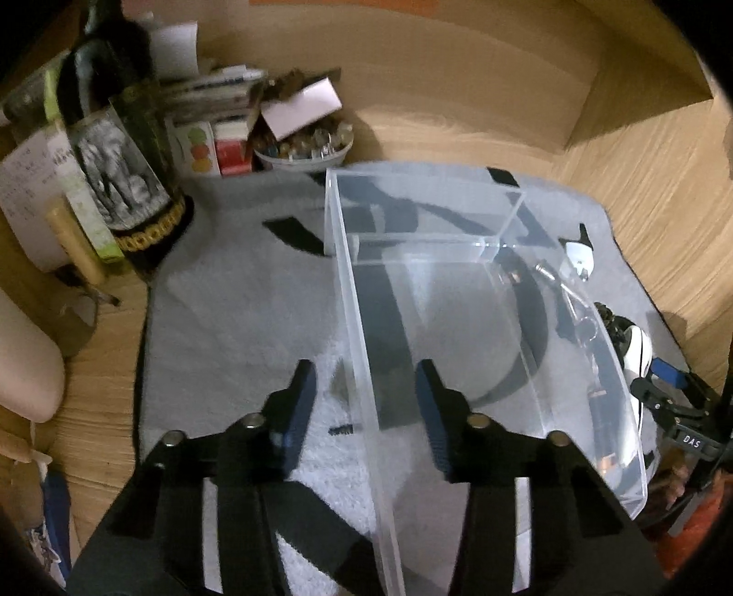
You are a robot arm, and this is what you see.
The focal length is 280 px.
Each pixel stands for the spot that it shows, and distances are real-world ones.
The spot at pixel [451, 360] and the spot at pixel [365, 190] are 0.129m apart.
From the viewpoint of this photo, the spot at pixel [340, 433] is 0.151m away.
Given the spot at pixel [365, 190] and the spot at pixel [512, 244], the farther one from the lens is the spot at pixel [512, 244].
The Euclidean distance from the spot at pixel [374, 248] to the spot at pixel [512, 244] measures 0.121m.
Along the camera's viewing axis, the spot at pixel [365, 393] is 0.096m out.
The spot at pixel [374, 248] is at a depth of 0.222m.
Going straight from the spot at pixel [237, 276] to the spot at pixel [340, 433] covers 0.135m.
